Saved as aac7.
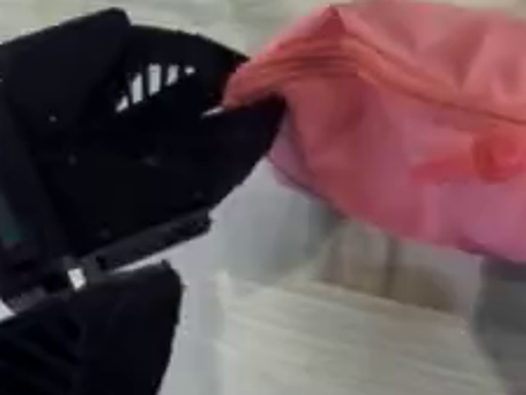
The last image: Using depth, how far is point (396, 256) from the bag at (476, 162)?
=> 113 mm
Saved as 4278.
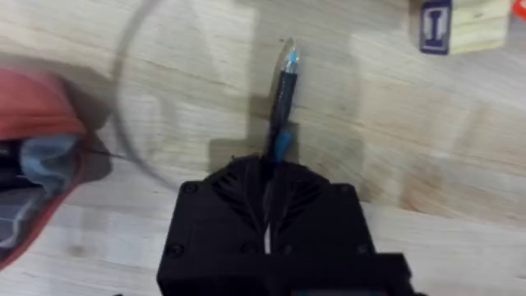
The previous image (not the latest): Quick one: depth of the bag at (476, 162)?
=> 295 mm
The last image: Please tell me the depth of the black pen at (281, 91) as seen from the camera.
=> 190 mm
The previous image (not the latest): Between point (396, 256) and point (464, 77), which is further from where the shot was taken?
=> point (396, 256)
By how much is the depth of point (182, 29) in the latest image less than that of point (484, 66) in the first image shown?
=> 125 mm
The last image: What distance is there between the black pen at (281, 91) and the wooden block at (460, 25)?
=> 101 mm
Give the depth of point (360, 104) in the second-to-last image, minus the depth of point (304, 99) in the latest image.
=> 136 mm
